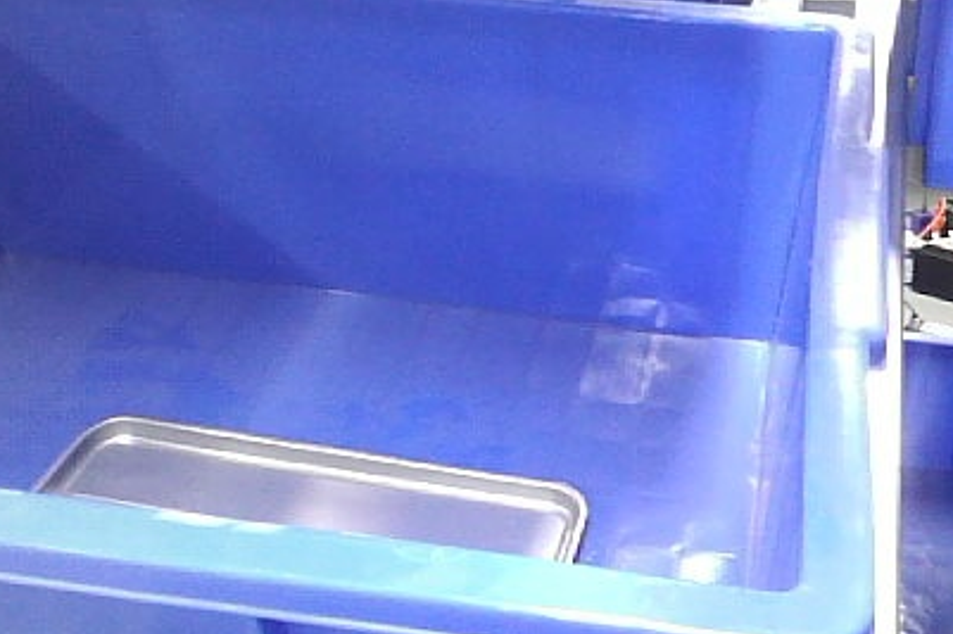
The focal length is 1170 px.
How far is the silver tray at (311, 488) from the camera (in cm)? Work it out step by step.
Actual size ≈ 23.6 cm
Edges: (68, 451), (582, 531)
Apparent size = sqrt((582 - 68)^2 + (531 - 451)^2) = 520 px
Depth = focal length * actual size / apparent size = 1170 * 23.6 / 520 = 53.1 cm
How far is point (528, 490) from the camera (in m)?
0.513
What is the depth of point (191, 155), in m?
0.597
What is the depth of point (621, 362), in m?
0.592
